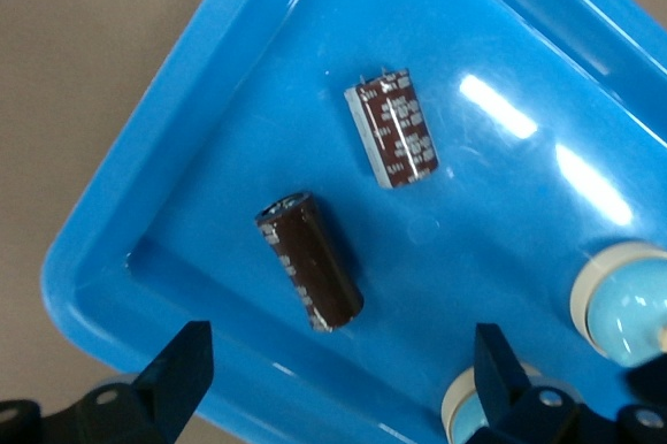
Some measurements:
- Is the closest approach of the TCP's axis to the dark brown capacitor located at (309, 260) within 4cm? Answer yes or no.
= yes
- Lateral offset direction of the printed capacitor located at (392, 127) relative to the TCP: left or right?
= right
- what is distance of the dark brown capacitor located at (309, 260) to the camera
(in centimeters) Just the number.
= 19.6
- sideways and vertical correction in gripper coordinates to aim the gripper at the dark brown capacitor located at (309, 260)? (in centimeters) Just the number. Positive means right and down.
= (-1.7, -2.3)
